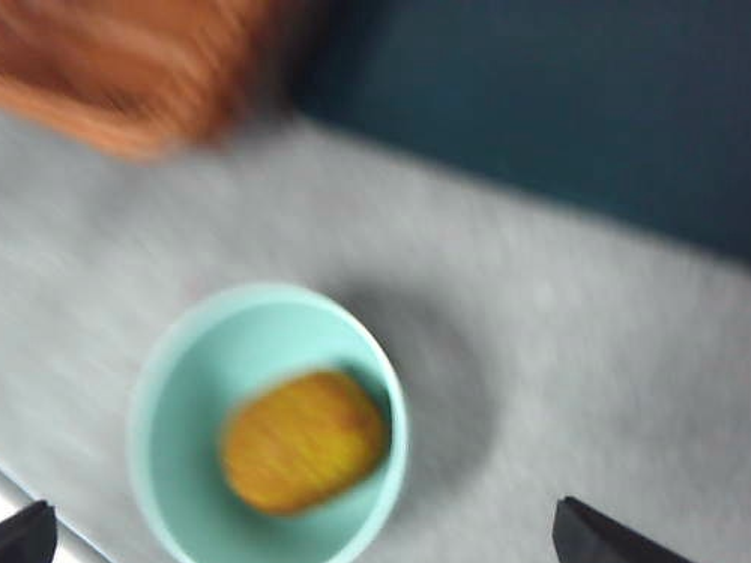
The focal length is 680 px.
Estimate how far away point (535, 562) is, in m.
0.268
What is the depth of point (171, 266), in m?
0.370
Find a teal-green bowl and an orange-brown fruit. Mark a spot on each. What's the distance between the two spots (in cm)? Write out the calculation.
Teal-green bowl: at (254, 337), depth: about 30.1 cm
Orange-brown fruit: at (311, 436), depth: about 27.1 cm
Gap in the image plane: about 4.8 cm
Depth gap = 30.1 - 27.1 = 3.0 cm
Distance = sqrt(gap in the image plane^2 + depth gap^2) = sqrt(4.8^2 + 3.0^2) = 5.7 cm
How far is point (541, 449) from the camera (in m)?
0.274
